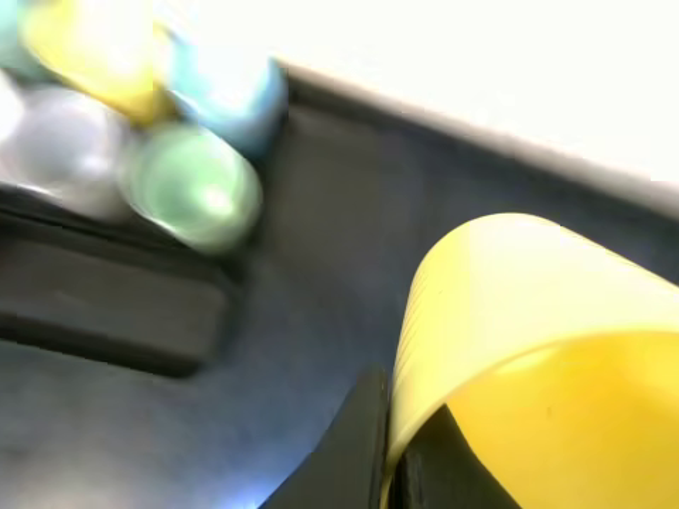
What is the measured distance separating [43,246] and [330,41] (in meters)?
0.283

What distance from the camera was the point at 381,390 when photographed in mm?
82

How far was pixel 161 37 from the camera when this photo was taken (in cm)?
35.7

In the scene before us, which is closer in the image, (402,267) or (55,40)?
(55,40)

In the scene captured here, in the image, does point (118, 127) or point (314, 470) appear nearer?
point (314, 470)

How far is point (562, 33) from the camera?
0.311m

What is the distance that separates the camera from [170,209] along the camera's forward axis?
1.072 ft

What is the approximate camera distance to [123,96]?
339mm

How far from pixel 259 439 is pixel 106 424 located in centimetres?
11.3

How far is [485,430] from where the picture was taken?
12.7 centimetres

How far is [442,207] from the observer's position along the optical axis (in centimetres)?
45.6

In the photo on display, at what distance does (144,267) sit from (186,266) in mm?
32

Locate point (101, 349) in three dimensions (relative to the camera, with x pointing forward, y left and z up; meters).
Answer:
(0.365, 0.184, -0.074)

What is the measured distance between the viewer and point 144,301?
38.0cm

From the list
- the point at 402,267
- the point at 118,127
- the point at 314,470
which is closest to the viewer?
the point at 314,470

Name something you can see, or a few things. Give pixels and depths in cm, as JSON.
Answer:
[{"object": "black tray", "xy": [82, 306], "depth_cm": 37.1}]

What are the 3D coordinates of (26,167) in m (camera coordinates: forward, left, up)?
(0.314, 0.206, 0.057)

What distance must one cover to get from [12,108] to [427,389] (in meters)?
0.363
